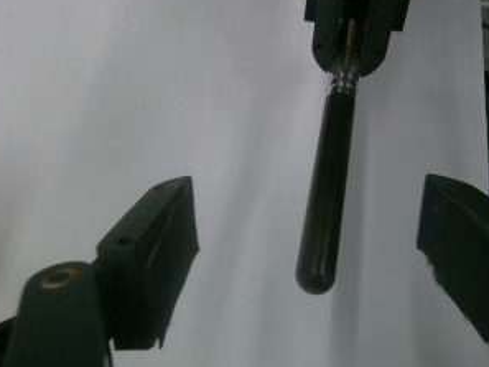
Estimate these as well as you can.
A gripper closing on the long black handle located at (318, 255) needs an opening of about 1.0 centimeters.
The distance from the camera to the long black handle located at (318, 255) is 10.3 centimeters.
